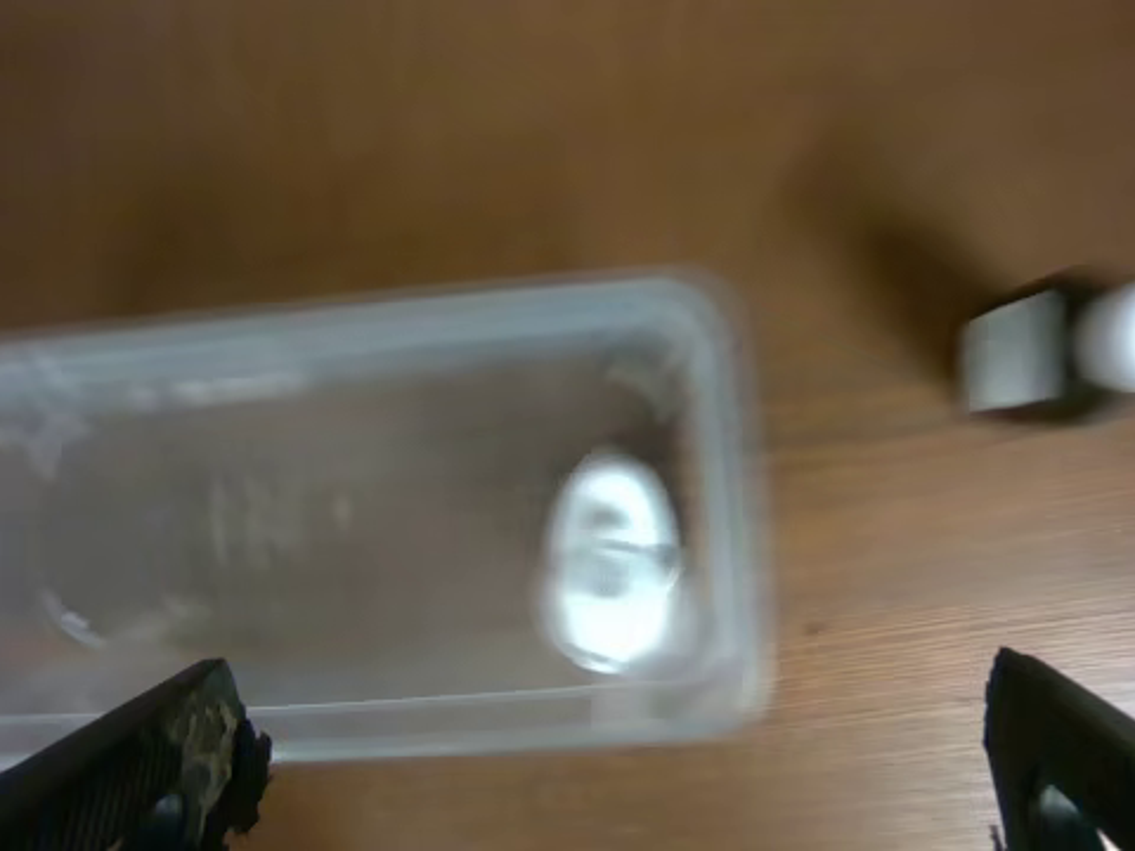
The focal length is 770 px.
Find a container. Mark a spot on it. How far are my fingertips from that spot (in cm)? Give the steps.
Where the fingertips would meet: pixel (582, 704), depth ≈ 9.5 cm
Container: pixel (247, 488), depth ≈ 33.7 cm
Forward = object depth - fingertip depth = 33.7 - 9.5 = 24.2 cm
Right of the fingertips ≈ -14.8 cm
Down from the fingertips ≈ -0.6 cm
Straight-line distance = √(forward² + right² + down²) = √(24.2² + (-14.8)² + (-0.6)²) = 28.4 cm
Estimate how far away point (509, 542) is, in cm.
32.4
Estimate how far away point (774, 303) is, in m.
0.313
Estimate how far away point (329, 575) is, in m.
0.332
